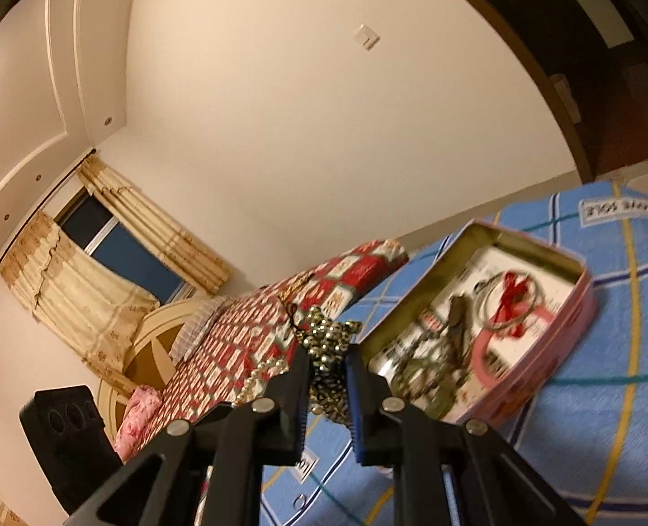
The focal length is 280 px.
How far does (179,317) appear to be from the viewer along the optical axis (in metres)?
1.965

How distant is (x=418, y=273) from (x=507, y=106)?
0.981 metres

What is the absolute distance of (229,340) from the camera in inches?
41.44

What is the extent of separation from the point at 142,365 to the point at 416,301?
223.6 centimetres

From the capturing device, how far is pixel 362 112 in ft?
3.773

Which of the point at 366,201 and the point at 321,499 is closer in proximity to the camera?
the point at 321,499

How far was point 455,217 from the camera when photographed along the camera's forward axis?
1333 millimetres

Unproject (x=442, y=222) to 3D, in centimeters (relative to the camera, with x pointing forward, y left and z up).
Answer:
(139.9, -64.3, 22.7)

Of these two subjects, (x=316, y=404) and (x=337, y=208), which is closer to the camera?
(x=316, y=404)

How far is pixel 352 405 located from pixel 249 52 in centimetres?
157.2

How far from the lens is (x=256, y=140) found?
5.155 feet

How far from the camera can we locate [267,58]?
1.092m

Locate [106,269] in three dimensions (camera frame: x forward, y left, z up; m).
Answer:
(1.785, 1.811, -0.014)

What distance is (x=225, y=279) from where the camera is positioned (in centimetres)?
221.8

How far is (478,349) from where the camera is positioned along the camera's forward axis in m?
0.192

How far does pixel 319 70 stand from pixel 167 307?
1986 millimetres

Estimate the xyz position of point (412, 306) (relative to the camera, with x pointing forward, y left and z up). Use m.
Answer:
(0.269, -0.090, -0.043)

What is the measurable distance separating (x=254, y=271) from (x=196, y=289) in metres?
0.566

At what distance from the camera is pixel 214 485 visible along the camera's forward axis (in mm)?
41

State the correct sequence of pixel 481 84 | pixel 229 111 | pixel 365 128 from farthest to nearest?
pixel 229 111 > pixel 365 128 > pixel 481 84

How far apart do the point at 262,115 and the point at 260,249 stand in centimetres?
129.6

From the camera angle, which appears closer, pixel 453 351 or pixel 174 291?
pixel 453 351

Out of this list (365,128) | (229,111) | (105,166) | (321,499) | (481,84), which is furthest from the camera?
(105,166)
